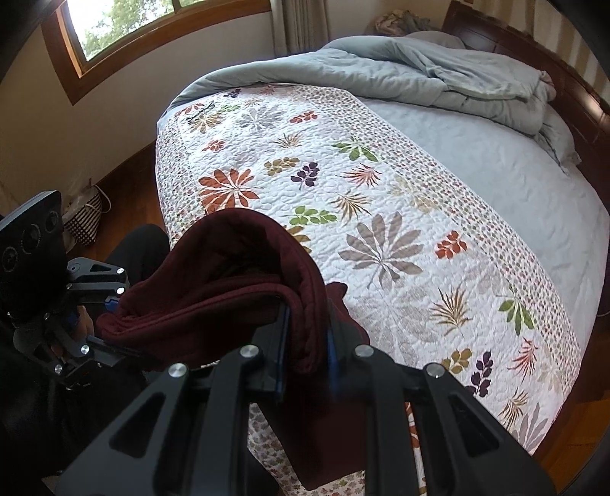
- farther from camera: the spot at (177, 187) or the spot at (487, 373)?
- The spot at (177, 187).
- Is the spot at (303, 58) or is the spot at (432, 182) the farther one from the camera?
- The spot at (303, 58).
- Find the bed and give the pixel.
- (495, 183)
- What depth does the camera see the floral quilt at (381, 229) at?
- 48.8 cm.
